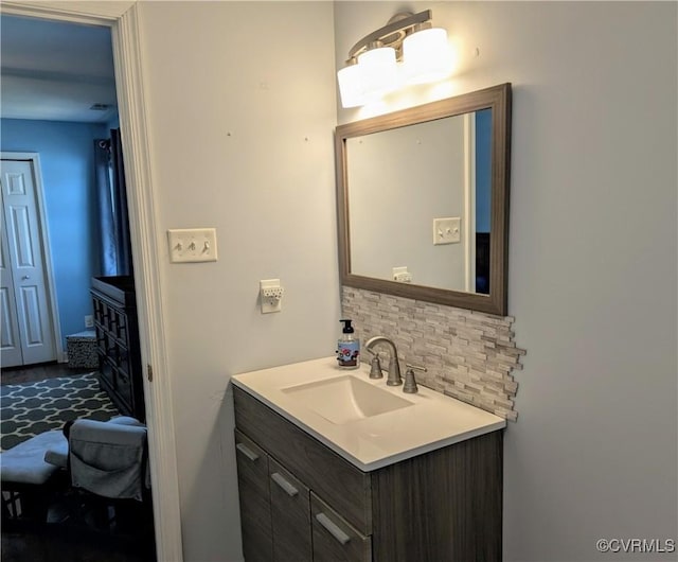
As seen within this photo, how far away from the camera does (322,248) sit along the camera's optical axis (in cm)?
207

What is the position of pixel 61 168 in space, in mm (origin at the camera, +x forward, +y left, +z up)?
(4996, 2620, 1067)

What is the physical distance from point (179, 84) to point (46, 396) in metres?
3.40

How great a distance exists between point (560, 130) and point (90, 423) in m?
2.11

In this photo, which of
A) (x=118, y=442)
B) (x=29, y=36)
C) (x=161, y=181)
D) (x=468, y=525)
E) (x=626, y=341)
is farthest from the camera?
(x=29, y=36)

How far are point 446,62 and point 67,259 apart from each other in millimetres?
4661

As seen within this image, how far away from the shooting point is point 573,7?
117cm

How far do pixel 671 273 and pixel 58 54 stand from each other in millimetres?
3210

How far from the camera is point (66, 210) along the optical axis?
5.05 m

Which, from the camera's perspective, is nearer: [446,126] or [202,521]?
[446,126]

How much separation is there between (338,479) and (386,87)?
116 cm

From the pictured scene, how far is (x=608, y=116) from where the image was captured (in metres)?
1.13

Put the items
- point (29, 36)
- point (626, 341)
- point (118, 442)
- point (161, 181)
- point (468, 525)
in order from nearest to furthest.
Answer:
point (626, 341)
point (468, 525)
point (161, 181)
point (118, 442)
point (29, 36)

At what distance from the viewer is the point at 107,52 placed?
300 cm

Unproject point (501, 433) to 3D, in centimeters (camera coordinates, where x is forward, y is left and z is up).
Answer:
(146, -45, -42)

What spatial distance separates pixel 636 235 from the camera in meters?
1.10

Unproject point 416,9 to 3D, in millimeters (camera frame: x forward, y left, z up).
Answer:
(1608, -237, 827)

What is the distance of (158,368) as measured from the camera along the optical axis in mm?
1785

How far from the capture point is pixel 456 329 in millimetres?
1588

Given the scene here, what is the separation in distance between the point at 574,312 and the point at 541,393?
9.4 inches

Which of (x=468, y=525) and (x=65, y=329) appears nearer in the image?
(x=468, y=525)

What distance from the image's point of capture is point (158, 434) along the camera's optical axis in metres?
1.83

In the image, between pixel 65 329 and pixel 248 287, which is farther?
pixel 65 329
